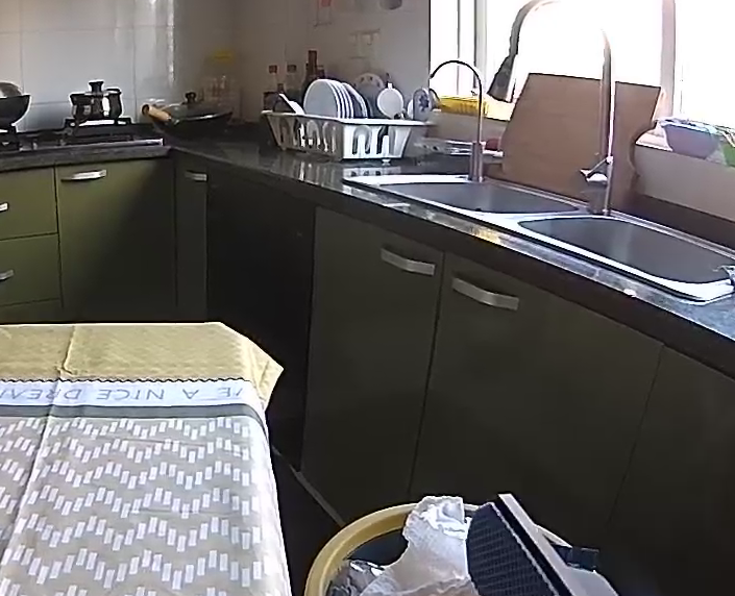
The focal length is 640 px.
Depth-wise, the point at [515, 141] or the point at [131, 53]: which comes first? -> The point at [515, 141] is closest.
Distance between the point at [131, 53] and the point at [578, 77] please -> I'd say 1.77 m.
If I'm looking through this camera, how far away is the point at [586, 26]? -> I'd say 1.41 m.
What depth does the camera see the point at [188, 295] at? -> 2.02 m, roughly.
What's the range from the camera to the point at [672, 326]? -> Somewhere near 0.68 m.
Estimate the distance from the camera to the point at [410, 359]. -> Roughly 1.11 m.
